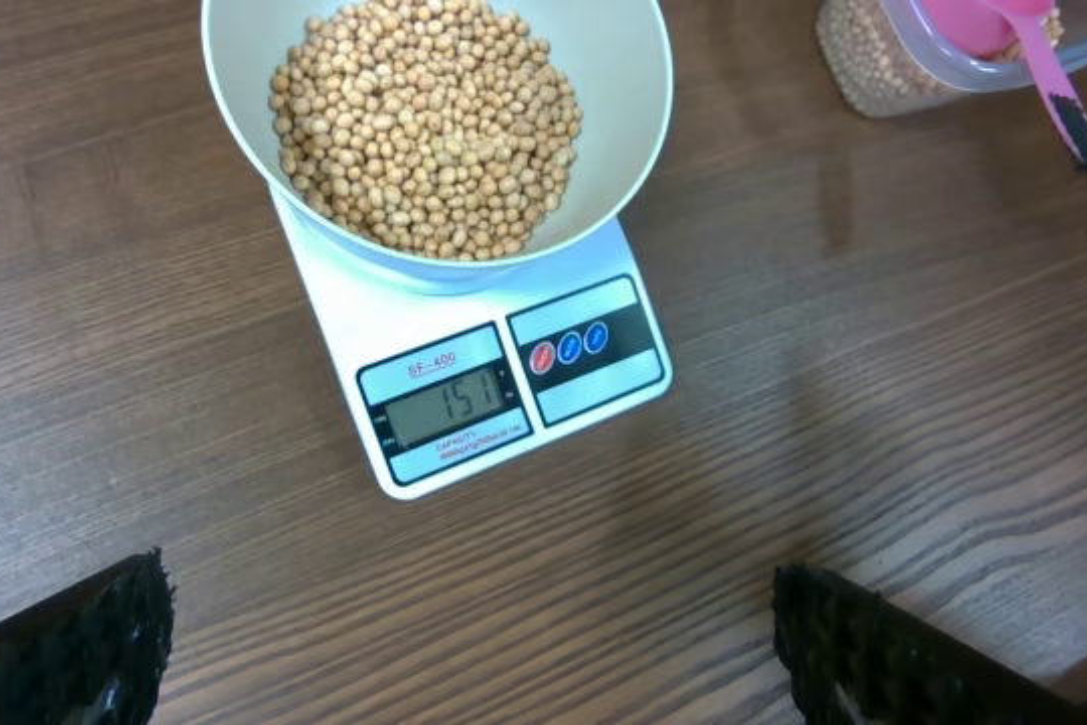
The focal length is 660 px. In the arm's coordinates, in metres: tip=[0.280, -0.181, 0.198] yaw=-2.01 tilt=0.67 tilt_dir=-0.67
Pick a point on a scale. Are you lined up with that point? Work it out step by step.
Scale: at (494, 369)
Going straight down, the gripper lands at: (403, 523)
Offset right in the picture ~ 0.038 m
Offset up in the picture ~ 0.070 m
Picture right, in the arm's axes = (cos(yaw), sin(yaw)) = (cos(-2.01), sin(-2.01)) = (-0.425, -0.905)
Picture up, in the arm's axes = (-sin(yaw), cos(yaw)) = (0.905, -0.425)
Move = offset right * picture right + offset up * picture up = 0.038 * (-0.425, -0.905) + 0.070 * (0.905, -0.425) = (0.047, -0.064) m
New position = tip + move = (0.280, -0.181) + (0.047, -0.064) = (0.327, -0.245) m
Length of the move = sqrt(0.047**2 + (-0.064)**2) = 0.079 m
Lined up (within 0.02 m)? 0.079 >= 0.02, so no
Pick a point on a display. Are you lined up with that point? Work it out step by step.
Display: at (457, 401)
Going straight down, the gripper lands at: (403, 523)
Offset right in the picture ~ 0.022 m
Offset up in the picture ~ 0.054 m
Picture right, in the arm's axes = (cos(yaw), sin(yaw)) = (cos(-2.01), sin(-2.01)) = (-0.425, -0.905)
Picture up, in the arm's axes = (-sin(yaw), cos(yaw)) = (0.905, -0.425)
Move = offset right * picture right + offset up * picture up = 0.022 * (-0.425, -0.905) + 0.054 * (0.905, -0.425) = (0.040, -0.043) m
New position = tip + move = (0.280, -0.181) + (0.040, -0.043) = (0.320, -0.224) m
Length of the move = sqrt(0.040**2 + (-0.043)**2) = 0.059 m
Lined up (within 0.02 m)? 0.059 >= 0.02, so no
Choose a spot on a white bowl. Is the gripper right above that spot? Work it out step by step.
White bowl: at (604, 33)
Going straight down, the gripper lands at: (403, 523)
Offset right in the picture ~ 0.073 m
Offset up in the picture ~ 0.205 m
Picture right, in the arm's axes = (cos(yaw), sin(yaw)) = (cos(-2.01), sin(-2.01)) = (-0.425, -0.905)
Picture up, in the arm's axes = (-sin(yaw), cos(yaw)) = (0.905, -0.425)
Move = offset right * picture right + offset up * picture up = 0.073 * (-0.425, -0.905) + 0.205 * (0.905, -0.425) = (0.154, -0.153) m
New position = tip + move = (0.280, -0.181) + (0.154, -0.153) = (0.434, -0.334) m
Length of the move = sqrt(0.154**2 + (-0.153)**2) = 0.217 m
Lined up (within 0.02 m)? 0.217 >= 0.02, so no
